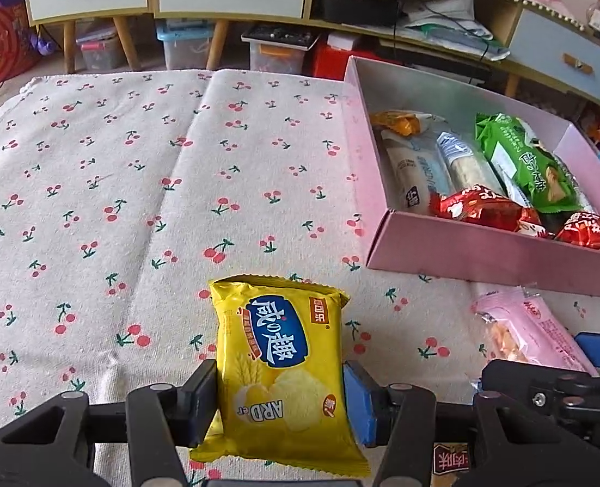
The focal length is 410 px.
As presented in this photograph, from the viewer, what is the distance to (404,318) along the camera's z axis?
0.686 feet

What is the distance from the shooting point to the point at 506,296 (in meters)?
0.22

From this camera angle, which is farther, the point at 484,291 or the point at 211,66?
the point at 211,66

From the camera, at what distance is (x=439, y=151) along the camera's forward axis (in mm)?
297

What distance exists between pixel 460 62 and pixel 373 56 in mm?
240

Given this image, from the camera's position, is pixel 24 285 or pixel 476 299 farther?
pixel 476 299

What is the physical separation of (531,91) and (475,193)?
1334mm

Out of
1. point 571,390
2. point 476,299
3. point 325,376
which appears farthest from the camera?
point 476,299

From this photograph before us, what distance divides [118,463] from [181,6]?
1.02m

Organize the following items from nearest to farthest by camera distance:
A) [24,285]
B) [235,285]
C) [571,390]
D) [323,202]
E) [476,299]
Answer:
[571,390], [235,285], [24,285], [476,299], [323,202]

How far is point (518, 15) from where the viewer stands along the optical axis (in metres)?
0.82

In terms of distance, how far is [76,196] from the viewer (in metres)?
0.24

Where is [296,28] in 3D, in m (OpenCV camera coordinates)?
(-0.003, -0.563, 0.953)

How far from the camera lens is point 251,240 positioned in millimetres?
230

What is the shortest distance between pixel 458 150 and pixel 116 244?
24.9 centimetres

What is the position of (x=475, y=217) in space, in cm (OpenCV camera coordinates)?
(9.6, -1.5, 20.8)

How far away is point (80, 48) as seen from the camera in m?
0.96

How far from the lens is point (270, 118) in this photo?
0.32 meters

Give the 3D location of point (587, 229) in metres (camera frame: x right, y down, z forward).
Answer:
(0.203, -0.014, 0.234)

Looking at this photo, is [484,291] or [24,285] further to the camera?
[484,291]

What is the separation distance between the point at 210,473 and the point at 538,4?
117.1 centimetres

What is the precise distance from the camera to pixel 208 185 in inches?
10.07

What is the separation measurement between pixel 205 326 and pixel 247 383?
6.2cm
